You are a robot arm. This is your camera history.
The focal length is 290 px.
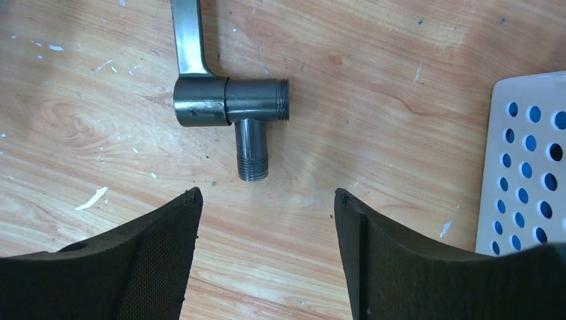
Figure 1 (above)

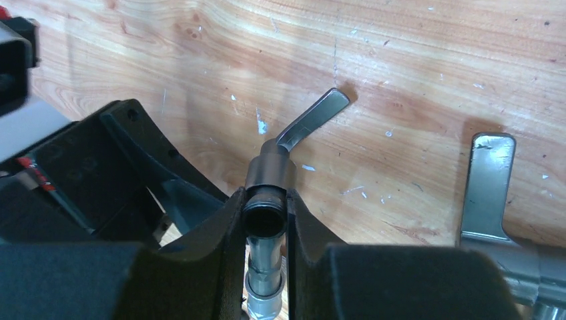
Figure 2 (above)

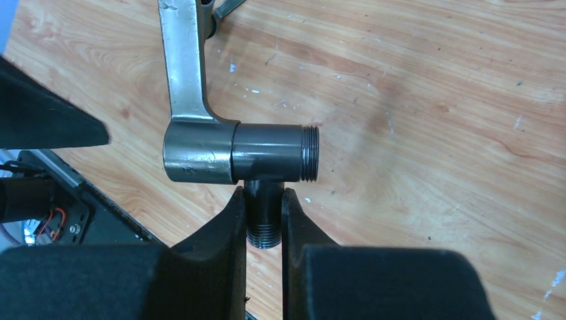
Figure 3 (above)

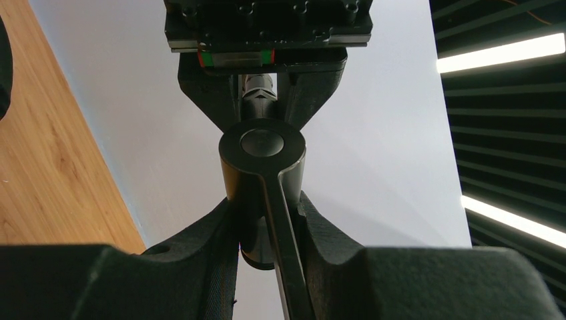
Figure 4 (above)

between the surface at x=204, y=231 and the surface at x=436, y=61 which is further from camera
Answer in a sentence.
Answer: The surface at x=436, y=61 is more distant.
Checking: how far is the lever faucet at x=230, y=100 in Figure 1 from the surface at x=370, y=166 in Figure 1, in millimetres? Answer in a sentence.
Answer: That's roughly 102 millimetres.
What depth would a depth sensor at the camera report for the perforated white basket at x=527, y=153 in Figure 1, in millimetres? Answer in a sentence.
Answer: I'd estimate 146 millimetres.
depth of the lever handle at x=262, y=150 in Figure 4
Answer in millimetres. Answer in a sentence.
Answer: I'd say 100 millimetres.
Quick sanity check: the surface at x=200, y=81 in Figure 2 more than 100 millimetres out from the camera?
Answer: yes
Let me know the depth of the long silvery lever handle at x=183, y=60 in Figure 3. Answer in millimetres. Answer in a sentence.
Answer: The depth is 113 millimetres.
